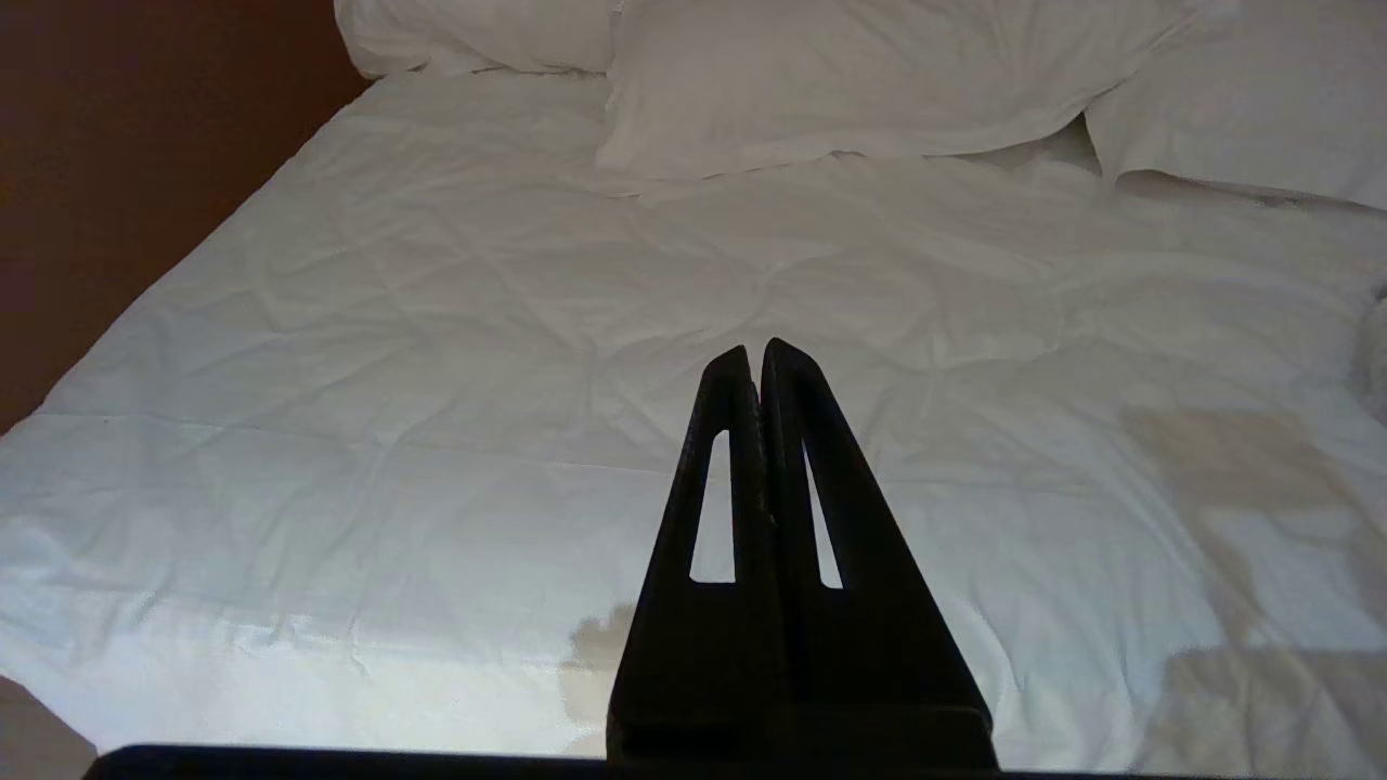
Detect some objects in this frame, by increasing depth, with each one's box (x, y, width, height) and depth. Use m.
1. white pillow: [1086, 0, 301, 208], 0.755 m
2. white pillow: [597, 0, 598, 179], 0.876 m

